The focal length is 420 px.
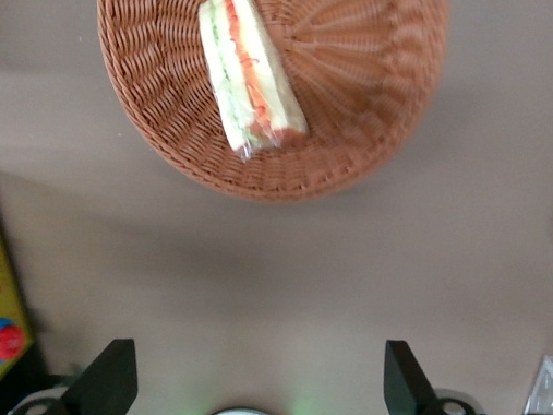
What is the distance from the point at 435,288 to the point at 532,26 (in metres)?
0.297

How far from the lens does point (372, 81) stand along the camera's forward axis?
403 millimetres

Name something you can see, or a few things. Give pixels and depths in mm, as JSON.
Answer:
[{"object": "basket", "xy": [381, 74], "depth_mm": 398}]

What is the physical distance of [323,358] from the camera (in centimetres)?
57.6

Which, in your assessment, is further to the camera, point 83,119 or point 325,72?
point 83,119

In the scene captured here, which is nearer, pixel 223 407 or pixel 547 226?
pixel 547 226

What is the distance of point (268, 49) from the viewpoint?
1.151 ft

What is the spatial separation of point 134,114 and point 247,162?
118mm

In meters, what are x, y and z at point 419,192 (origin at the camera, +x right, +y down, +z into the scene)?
(0.156, -0.016, 0.455)

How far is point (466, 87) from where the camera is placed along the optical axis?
0.402 m

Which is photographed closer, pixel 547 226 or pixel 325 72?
pixel 325 72

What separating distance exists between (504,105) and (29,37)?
47.9 centimetres

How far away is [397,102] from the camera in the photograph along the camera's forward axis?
38.2cm

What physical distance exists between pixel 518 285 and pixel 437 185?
0.554ft

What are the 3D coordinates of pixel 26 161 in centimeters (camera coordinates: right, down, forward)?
(-28.9, -5.4, 50.1)

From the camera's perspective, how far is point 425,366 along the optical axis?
1.840ft

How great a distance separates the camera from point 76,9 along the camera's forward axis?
1.378 feet

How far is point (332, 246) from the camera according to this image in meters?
0.498
